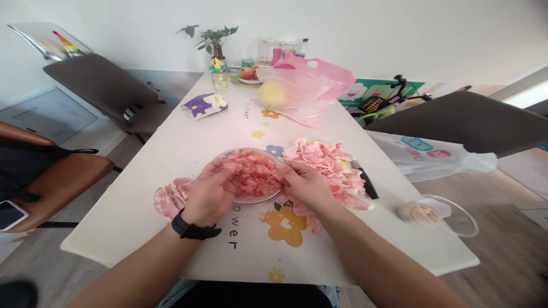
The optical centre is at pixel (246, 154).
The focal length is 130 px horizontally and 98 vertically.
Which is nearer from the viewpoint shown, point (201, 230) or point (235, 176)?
point (201, 230)

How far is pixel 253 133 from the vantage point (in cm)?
49.6

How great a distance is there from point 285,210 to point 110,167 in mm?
969

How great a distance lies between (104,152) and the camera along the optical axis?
1265 millimetres

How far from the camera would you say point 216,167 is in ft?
0.888

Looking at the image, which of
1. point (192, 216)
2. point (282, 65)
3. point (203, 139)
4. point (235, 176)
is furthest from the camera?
point (282, 65)

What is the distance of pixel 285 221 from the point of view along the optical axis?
294 mm

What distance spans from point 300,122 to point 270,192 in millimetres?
388

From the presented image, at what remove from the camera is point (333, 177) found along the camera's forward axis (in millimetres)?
342

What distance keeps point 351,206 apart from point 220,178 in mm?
300

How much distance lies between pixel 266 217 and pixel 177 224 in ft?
0.611

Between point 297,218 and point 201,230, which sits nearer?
point 201,230

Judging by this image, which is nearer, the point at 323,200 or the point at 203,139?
the point at 323,200

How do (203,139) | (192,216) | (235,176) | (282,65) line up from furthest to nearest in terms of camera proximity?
1. (282,65)
2. (203,139)
3. (235,176)
4. (192,216)

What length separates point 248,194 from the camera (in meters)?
0.314

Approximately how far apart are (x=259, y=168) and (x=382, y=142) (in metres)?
0.704

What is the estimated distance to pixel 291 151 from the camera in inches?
15.54

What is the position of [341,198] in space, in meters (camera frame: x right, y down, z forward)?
(0.223, 0.138, 0.311)

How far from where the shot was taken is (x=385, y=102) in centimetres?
110.2

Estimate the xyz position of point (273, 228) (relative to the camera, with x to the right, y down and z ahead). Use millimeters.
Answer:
(57, 211, 283)

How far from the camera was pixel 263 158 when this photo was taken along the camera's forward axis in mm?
349

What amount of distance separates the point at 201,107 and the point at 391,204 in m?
0.702

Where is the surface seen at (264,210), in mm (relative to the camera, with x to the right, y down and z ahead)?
(42, 173, 309)
